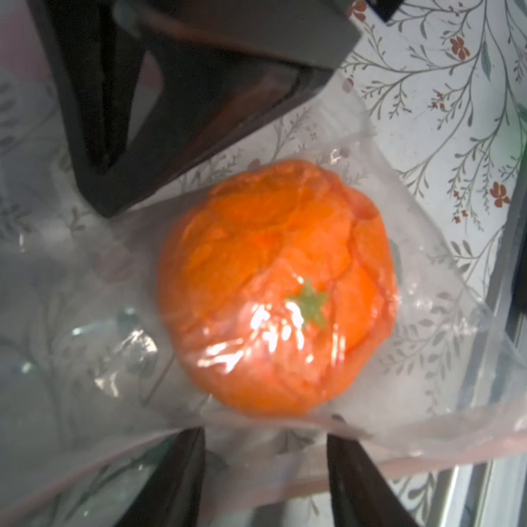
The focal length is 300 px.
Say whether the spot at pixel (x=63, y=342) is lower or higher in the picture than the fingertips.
higher
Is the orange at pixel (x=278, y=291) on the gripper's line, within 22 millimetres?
no
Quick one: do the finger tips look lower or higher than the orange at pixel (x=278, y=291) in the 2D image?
lower
